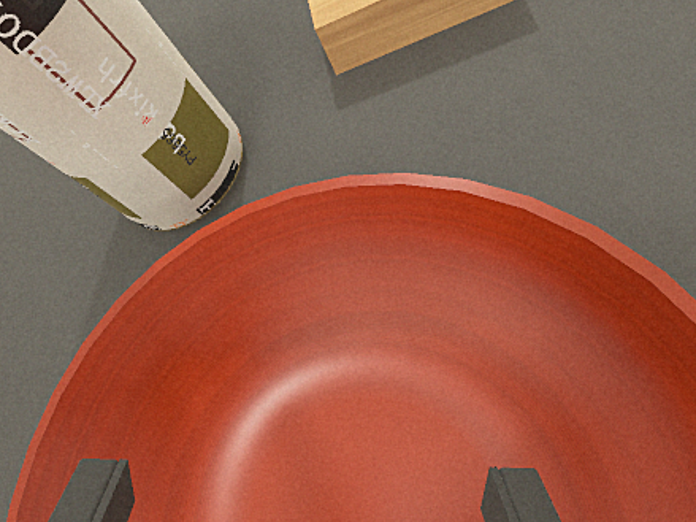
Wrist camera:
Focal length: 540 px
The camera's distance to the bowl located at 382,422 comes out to 14.2cm.
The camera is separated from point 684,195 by 14.6cm.
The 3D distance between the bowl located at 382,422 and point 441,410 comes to 1.6cm.
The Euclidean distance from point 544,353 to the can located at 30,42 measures 13.6cm.
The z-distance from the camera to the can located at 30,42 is 11.9cm.
